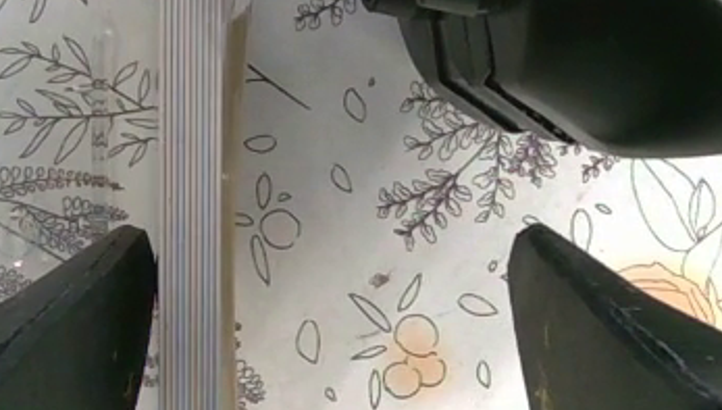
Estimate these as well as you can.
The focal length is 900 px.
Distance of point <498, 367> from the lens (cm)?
19.7 centimeters or so.

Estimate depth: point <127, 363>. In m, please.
Approximately 0.130 meters.

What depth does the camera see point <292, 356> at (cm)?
It's 18.8 centimeters away.

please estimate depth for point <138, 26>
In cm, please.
It's roughly 17.4 centimeters from the lens.

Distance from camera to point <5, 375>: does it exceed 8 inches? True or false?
False

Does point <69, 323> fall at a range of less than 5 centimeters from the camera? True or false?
False

